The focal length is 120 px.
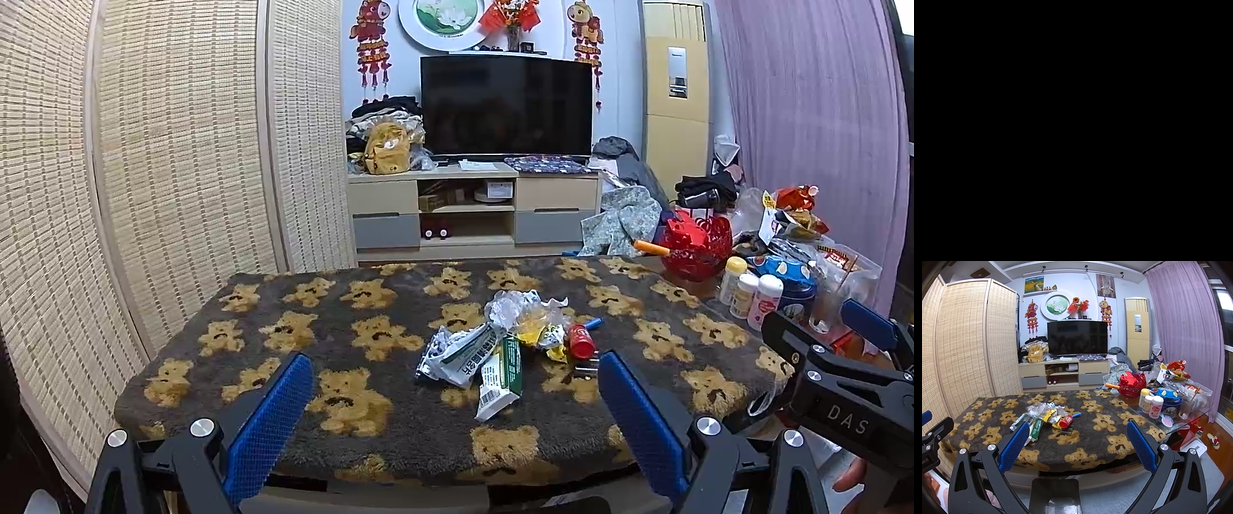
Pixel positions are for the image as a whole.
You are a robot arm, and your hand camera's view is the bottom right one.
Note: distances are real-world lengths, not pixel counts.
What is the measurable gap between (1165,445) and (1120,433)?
0.39 meters

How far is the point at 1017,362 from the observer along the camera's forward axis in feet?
4.18

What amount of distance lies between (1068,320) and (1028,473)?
2.17 meters

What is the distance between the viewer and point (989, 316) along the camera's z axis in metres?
0.67

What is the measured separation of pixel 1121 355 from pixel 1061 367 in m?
1.09

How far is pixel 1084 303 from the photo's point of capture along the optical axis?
5.892 feet

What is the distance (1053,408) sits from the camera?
1.684 ft

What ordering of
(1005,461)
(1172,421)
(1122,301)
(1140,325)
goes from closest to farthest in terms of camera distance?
(1005,461) → (1172,421) → (1140,325) → (1122,301)

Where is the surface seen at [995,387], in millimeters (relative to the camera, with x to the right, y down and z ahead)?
(-737, -16, 900)

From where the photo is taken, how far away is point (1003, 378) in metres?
1.03

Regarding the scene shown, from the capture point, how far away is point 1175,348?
1.35 metres

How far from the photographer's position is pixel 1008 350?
41.91 inches

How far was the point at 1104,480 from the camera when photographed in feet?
1.68

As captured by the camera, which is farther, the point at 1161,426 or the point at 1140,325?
the point at 1140,325

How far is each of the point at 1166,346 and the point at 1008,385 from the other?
2.42 metres

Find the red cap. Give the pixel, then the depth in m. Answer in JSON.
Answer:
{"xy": [1067, 421], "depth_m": 0.441}

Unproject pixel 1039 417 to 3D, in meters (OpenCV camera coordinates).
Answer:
(-0.153, 0.114, 0.458)

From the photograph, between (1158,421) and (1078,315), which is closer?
(1158,421)
